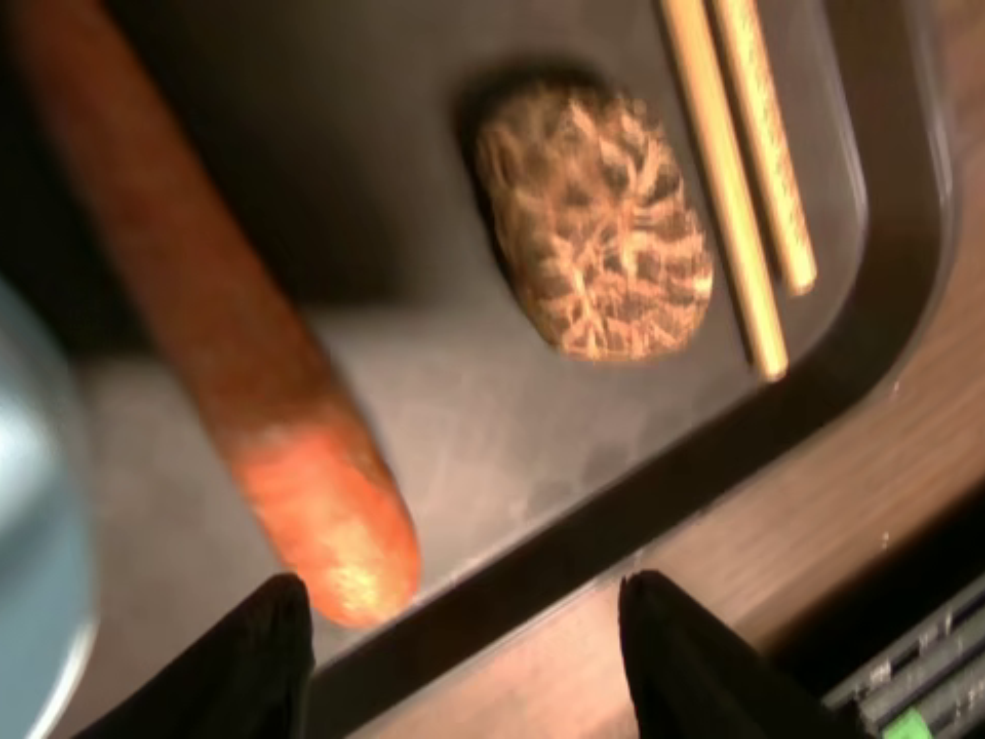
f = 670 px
Can you tell me the distance from the gripper's fingers to the carrot?
(A) 3 centimetres
(B) 1 centimetre
(C) 6 centimetres
C
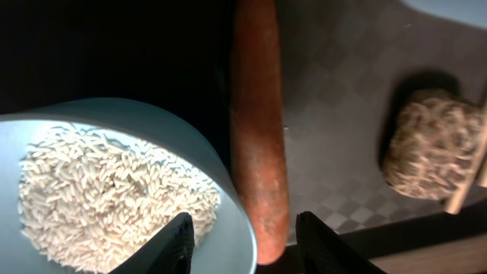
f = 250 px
Can you tell me the distance from the gripper's fingers to the rice?
(A) 7 centimetres
(B) 5 centimetres
A
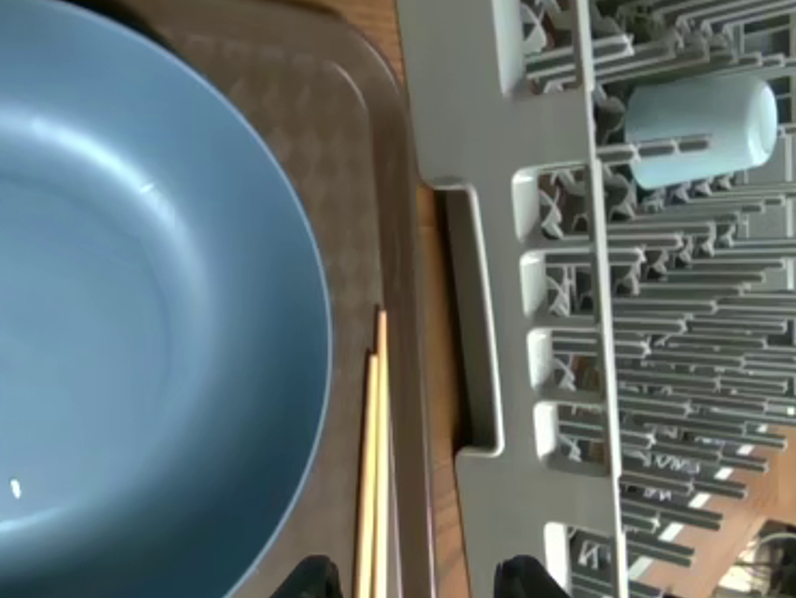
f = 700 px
Can you tell me the distance from the gripper's fingers to the tray at 283,59?
(A) 27 centimetres
(B) 55 centimetres
A
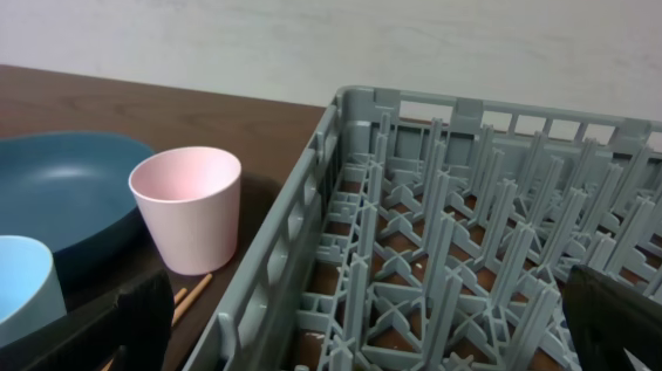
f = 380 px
Can you tell me the distance from the gripper's fingers to the light-blue cup?
(A) 27 centimetres
(B) 12 centimetres
(C) 18 centimetres
C
